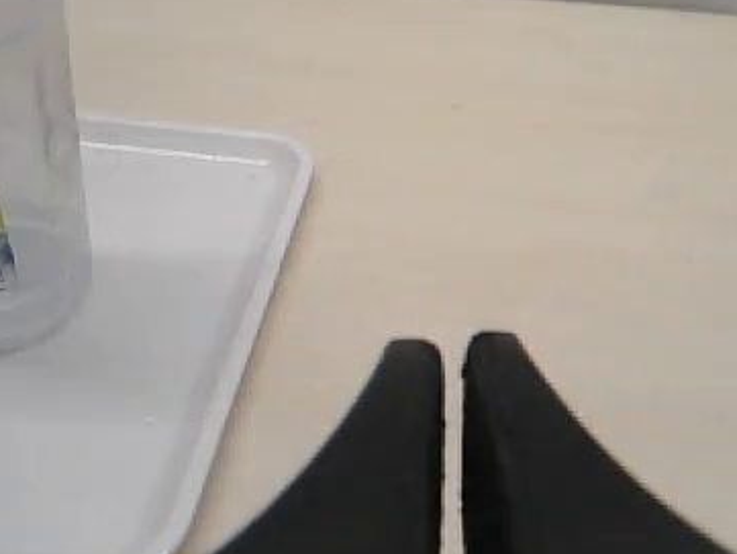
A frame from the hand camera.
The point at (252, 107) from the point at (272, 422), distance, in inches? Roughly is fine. I'd say 9 inches.
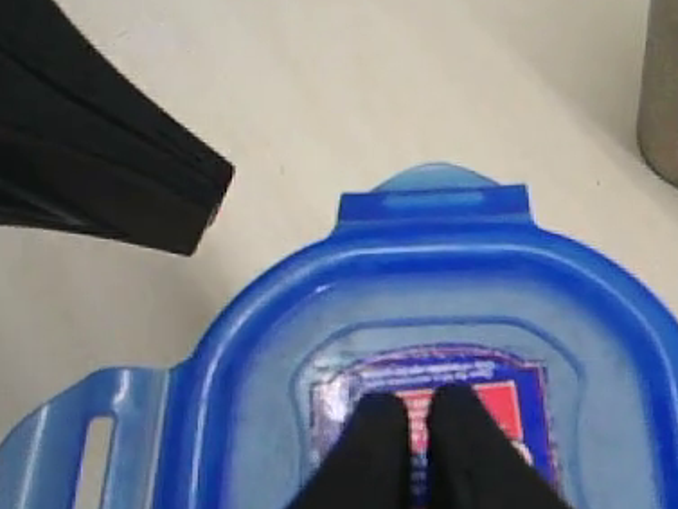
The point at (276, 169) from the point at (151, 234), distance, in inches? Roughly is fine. I'd say 8 inches.
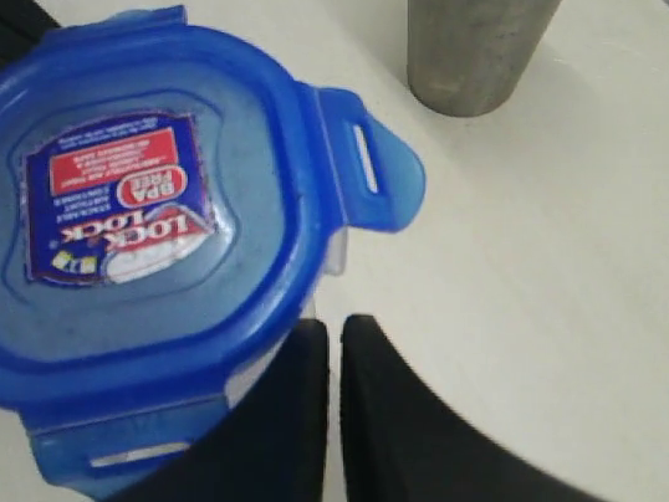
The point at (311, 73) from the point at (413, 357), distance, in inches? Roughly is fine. I'd say 7 inches.
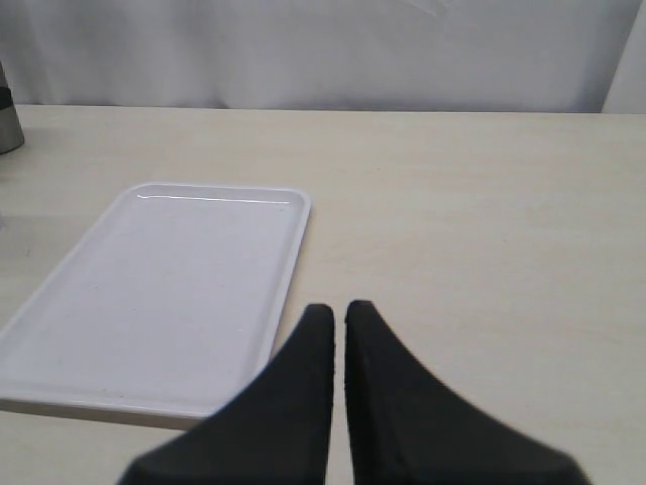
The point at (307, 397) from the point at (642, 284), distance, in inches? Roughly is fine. I'd say 17 inches.
